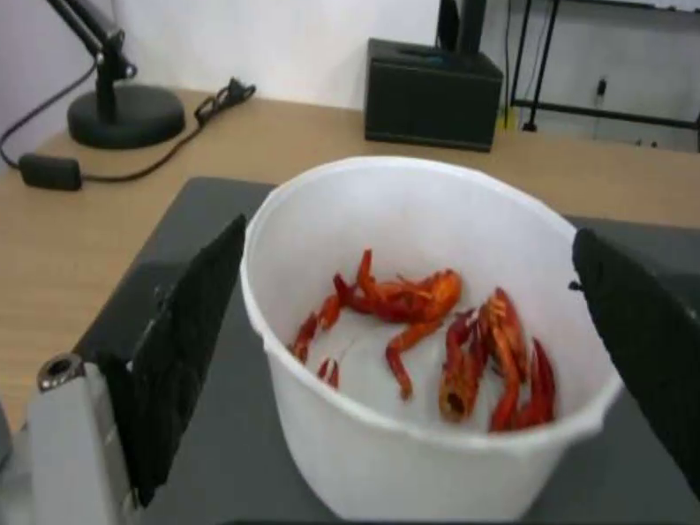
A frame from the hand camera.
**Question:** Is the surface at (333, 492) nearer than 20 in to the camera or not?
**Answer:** Yes.

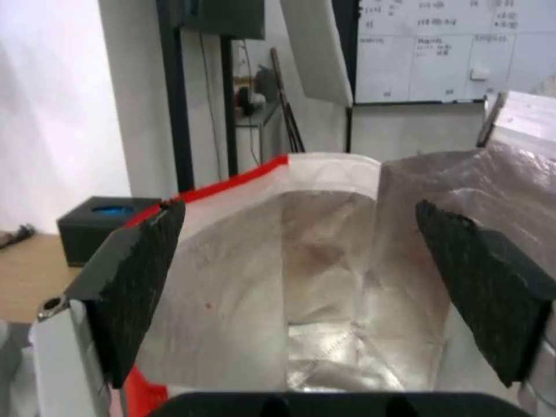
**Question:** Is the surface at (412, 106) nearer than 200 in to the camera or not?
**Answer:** Yes.

